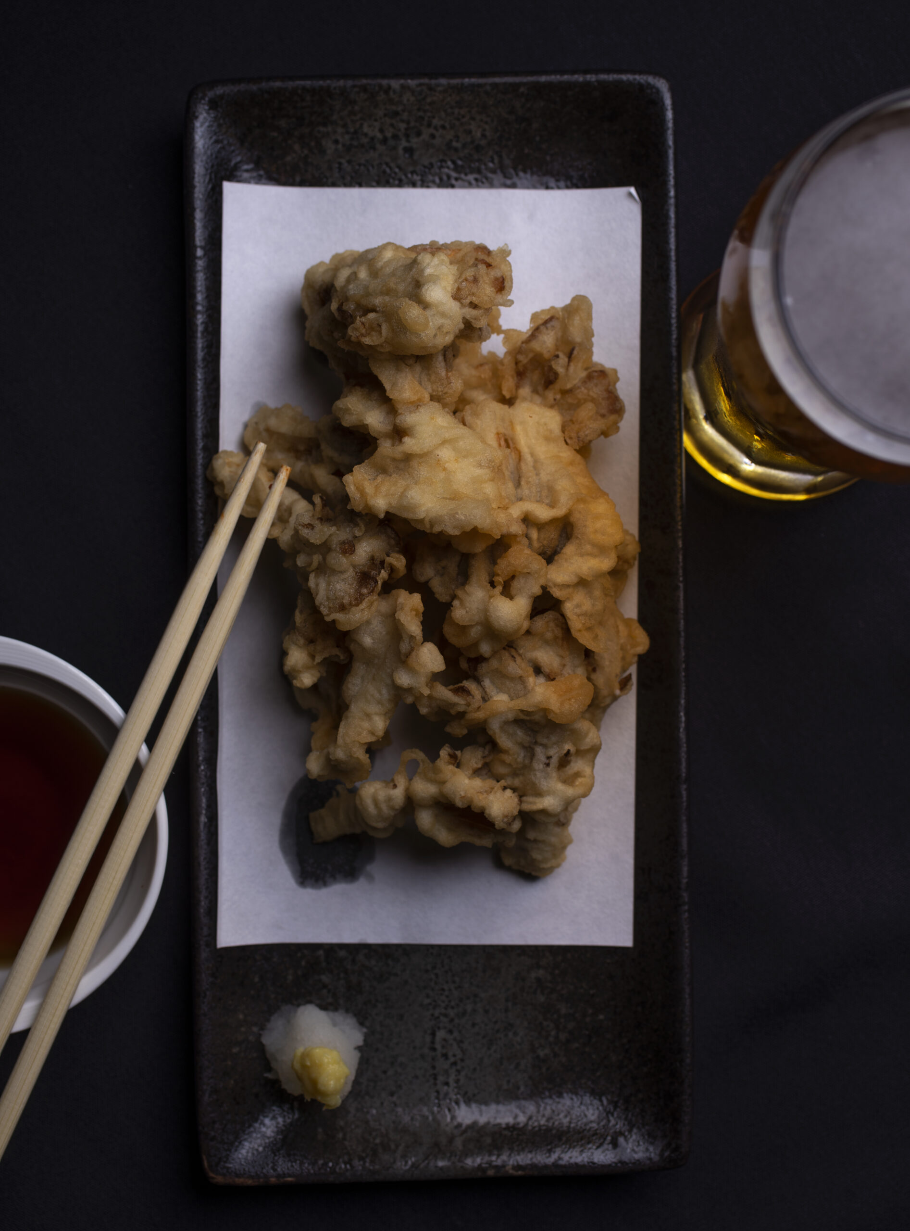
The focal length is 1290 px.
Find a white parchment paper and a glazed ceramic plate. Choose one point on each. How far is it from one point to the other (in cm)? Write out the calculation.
White parchment paper: pixel (249, 658), depth ≈ 33.7 cm
Glazed ceramic plate: pixel (462, 1006), depth ≈ 34.0 cm
Gap across the image ≈ 10.7 cm
Depth gap = 34.0 − 33.7 = 0.3 cm
Distance = √(gap across the image² + depth gap²) = √(10.7² + 0.3²) = 10.7 cm
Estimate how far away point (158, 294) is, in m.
0.35
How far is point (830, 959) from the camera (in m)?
0.36
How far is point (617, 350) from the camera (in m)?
0.34
